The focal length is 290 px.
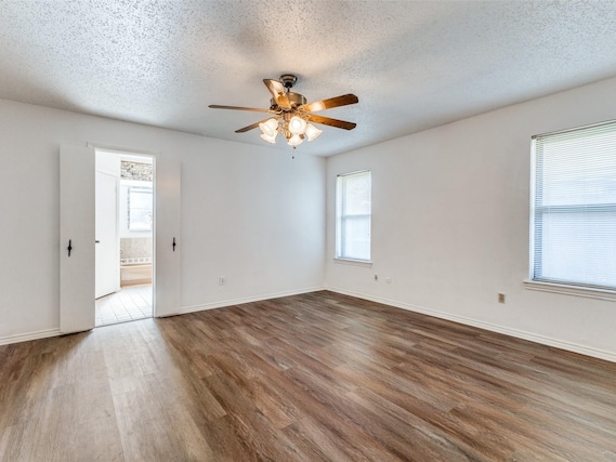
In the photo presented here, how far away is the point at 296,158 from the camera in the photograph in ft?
17.6

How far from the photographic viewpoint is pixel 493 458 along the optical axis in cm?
159

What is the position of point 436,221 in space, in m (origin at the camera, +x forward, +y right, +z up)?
(4.08, 1.77, 0.13)

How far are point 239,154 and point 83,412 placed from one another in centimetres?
373

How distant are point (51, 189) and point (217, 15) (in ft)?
9.49

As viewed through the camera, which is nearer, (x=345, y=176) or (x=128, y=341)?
(x=128, y=341)

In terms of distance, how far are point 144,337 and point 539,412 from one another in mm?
3604

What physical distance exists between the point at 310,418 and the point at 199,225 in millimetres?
3217

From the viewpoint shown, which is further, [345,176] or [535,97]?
[345,176]

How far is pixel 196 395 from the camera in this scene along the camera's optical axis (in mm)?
2126

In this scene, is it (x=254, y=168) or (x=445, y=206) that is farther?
(x=254, y=168)

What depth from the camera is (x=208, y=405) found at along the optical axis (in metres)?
2.01

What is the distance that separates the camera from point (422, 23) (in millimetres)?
1987

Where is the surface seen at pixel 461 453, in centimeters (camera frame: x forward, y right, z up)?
(161, 84, -122)

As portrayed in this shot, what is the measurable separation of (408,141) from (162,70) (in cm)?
333

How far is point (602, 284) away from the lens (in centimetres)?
284

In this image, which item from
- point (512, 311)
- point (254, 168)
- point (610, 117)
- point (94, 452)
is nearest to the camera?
point (94, 452)

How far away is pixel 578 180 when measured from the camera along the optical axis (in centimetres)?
295

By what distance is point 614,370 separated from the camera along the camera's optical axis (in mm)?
2554

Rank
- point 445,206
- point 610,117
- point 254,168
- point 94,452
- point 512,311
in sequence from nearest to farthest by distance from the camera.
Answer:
point 94,452
point 610,117
point 512,311
point 445,206
point 254,168

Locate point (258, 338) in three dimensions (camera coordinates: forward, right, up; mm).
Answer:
(3246, -556, -1190)

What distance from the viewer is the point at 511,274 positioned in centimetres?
337

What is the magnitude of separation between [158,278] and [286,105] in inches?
116
